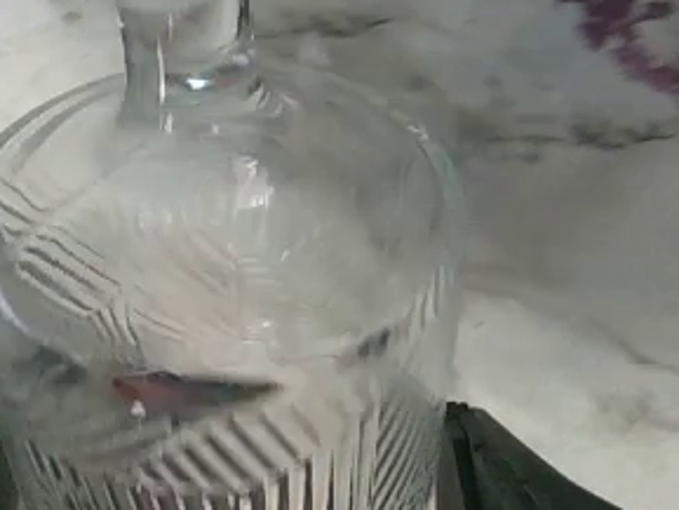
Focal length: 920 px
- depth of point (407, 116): 0.143 metres.
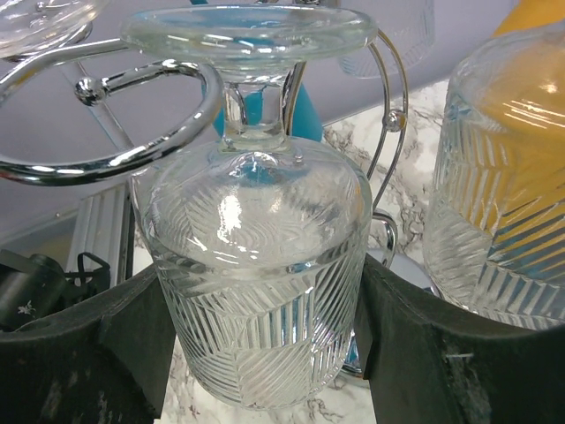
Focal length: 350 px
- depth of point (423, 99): 0.570 metres.
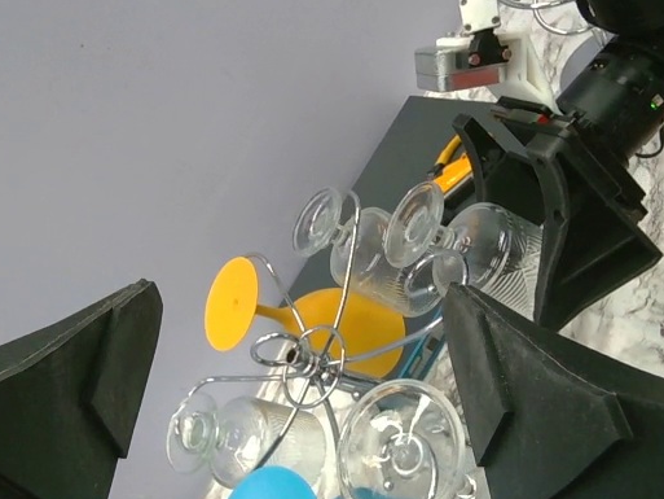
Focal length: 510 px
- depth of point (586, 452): 0.074 metres.
